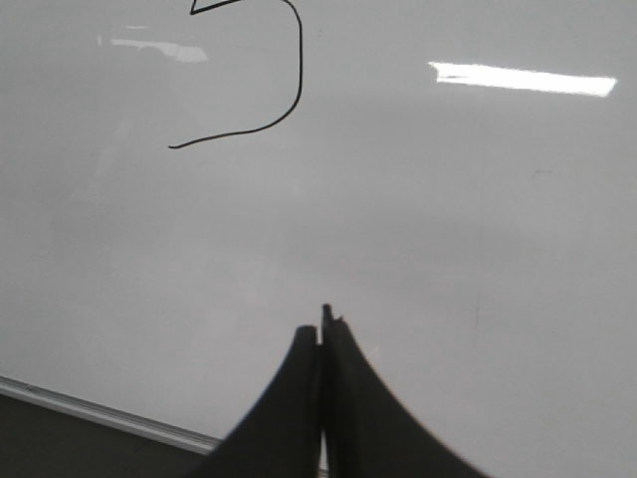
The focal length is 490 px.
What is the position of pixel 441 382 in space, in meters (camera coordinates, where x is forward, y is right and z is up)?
(0.324, 0.083, -0.102)

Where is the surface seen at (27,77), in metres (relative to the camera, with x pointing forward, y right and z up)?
(0.365, -0.213, 0.111)

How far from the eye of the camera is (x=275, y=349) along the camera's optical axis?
355mm

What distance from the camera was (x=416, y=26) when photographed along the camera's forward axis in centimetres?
28.7

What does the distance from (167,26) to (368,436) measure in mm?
323

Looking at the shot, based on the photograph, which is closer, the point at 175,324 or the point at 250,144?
the point at 250,144

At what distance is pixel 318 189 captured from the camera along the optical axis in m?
0.323

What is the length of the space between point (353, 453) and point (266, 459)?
0.012 m

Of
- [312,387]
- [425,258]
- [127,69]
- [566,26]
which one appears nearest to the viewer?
[312,387]

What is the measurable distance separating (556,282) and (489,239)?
0.046 m

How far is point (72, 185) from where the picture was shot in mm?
376

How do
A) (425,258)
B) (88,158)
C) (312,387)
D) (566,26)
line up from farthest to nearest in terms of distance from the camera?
(88,158), (425,258), (566,26), (312,387)

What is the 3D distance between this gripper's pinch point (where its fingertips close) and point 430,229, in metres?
0.206

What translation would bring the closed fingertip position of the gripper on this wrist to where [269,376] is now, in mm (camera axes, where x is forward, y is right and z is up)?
(245, -37, -78)

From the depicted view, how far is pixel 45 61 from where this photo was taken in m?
0.358

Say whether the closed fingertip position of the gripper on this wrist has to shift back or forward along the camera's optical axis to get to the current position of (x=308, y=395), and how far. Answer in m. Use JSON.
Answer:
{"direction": "back", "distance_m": 0.034}

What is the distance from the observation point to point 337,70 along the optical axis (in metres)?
0.304

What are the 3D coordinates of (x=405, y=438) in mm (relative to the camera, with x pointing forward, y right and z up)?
(69, 13, -29)

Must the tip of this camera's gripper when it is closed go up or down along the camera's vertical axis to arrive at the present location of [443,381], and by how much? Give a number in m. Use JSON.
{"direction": "down", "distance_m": 0.070}

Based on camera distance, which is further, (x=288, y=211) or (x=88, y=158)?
(x=88, y=158)

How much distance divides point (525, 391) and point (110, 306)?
0.307m

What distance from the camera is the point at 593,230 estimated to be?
28.3 cm

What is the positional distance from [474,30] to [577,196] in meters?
0.111

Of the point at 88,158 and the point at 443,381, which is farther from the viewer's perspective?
the point at 88,158

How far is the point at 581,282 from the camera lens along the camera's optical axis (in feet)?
0.950

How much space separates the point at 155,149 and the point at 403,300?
0.202m

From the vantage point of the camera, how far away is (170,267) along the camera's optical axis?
36.6cm
